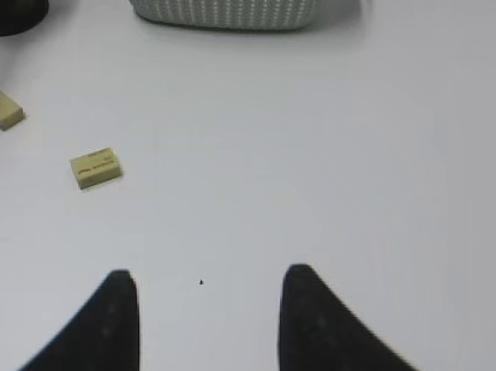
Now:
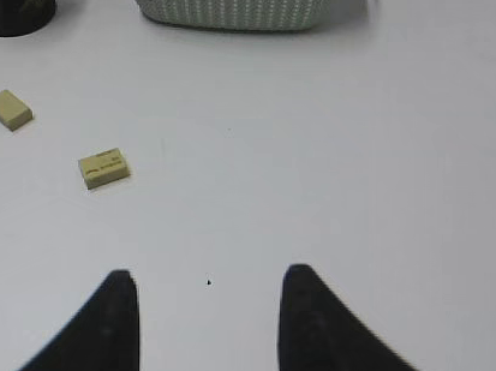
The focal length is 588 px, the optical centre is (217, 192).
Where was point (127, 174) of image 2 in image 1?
[120, 174]
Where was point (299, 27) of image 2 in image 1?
[292, 25]
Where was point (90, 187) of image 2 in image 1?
[82, 187]
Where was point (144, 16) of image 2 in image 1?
[137, 15]
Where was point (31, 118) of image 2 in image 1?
[24, 117]
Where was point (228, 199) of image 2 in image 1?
[222, 199]
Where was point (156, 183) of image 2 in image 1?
[149, 182]
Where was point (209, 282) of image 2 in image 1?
[201, 282]
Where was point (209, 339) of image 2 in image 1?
[203, 339]
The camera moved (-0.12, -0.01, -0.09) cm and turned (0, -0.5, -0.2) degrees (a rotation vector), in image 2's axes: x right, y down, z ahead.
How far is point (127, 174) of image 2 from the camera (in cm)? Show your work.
In image 1: (120, 174)
Lens distortion: small
Without the rotation = (120, 174) rotated by (0, 0.5, 0.2) degrees = (125, 174)
Disparity in x = 125 − 127 = -2 px, too small to triangulate
Depth ≈ 42.6 cm
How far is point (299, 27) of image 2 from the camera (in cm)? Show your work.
In image 1: (292, 25)
Lens distortion: small
Without the rotation = (292, 25) rotated by (0, 0.5, 0.2) degrees = (298, 25)
Disparity in y = 25 − 27 = -2 px, too small to triangulate
Depth ≈ 52.0 cm
